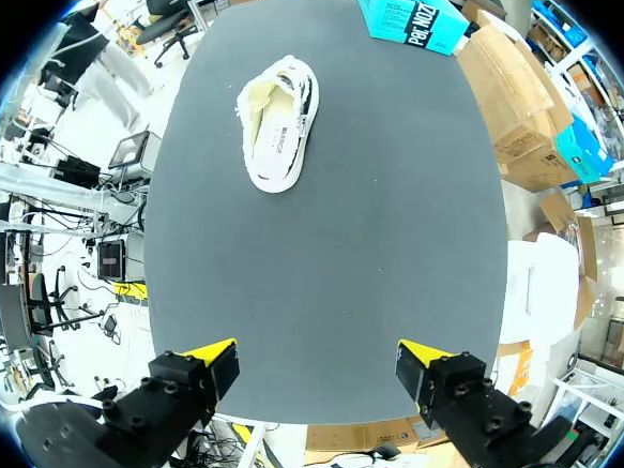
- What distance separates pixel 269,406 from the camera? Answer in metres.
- 0.299 m
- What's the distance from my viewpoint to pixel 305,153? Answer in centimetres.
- 34.6 cm
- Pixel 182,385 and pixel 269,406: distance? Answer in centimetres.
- 34.3 cm
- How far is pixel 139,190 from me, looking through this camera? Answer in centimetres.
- 98.9 cm
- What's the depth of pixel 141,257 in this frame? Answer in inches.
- 34.7 in
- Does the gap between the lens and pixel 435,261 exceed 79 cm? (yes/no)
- no
